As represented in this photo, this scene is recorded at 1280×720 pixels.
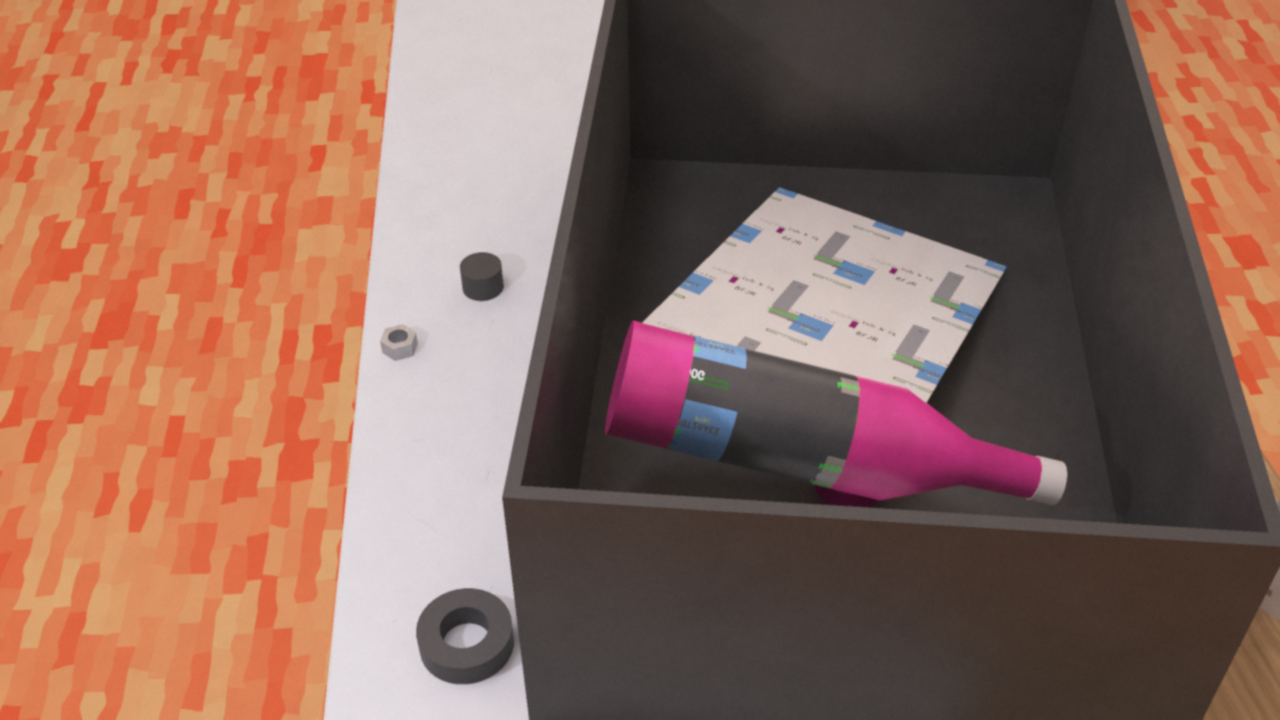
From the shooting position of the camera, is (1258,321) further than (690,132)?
Yes

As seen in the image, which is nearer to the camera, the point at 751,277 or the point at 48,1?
the point at 751,277

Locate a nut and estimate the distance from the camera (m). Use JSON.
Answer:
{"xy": [399, 336], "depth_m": 1.137}

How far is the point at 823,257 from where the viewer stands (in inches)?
45.73

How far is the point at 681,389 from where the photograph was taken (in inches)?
34.70

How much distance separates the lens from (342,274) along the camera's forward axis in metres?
2.380

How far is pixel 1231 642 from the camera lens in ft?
2.519

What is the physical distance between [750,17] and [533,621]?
0.602 m

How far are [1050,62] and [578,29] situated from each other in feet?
1.662

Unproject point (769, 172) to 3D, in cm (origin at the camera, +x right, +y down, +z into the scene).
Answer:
(11.8, -17.2, 129.1)

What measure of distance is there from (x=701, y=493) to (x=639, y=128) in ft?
1.336

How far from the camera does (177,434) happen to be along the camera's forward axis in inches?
83.55

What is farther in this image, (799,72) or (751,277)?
(799,72)

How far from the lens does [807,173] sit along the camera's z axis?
1289mm

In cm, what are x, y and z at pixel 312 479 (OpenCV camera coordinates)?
(-47.7, 17.4, 205.6)

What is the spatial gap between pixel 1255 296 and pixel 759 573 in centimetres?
183.6

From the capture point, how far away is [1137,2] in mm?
2981

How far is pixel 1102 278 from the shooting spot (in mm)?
1075
